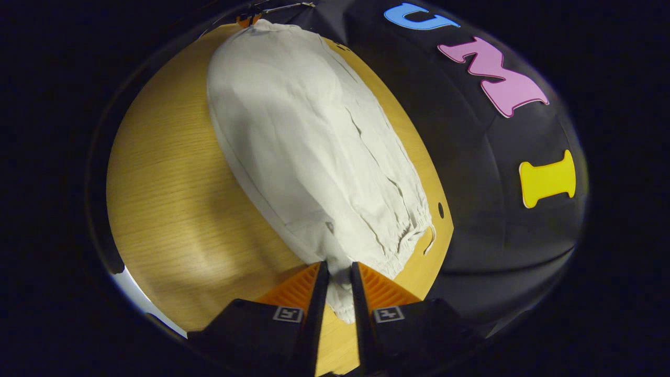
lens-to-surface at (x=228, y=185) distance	10.8 cm
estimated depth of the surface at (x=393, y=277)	19.1 cm
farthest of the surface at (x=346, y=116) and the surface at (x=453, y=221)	the surface at (x=453, y=221)
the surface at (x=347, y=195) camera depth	17.4 cm
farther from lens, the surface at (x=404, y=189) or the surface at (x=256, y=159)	the surface at (x=404, y=189)
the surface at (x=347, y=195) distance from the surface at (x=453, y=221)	62.4 cm
